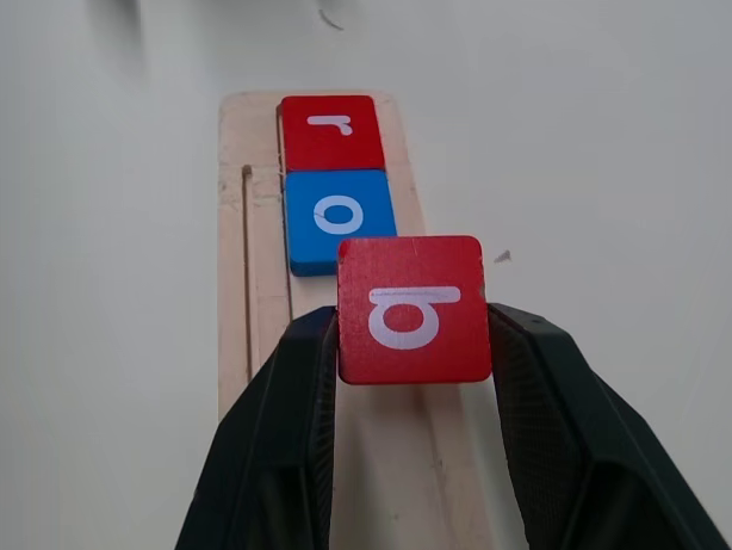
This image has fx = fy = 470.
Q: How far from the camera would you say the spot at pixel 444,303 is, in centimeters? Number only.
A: 9.6
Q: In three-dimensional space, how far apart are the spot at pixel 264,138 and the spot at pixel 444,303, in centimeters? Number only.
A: 9.0
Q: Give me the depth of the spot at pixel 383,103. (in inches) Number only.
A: 6.6
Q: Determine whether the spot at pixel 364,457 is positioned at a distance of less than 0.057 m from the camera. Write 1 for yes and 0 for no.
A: 0
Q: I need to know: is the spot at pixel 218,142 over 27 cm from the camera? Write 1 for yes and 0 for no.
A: 0
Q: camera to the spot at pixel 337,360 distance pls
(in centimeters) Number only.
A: 9.4
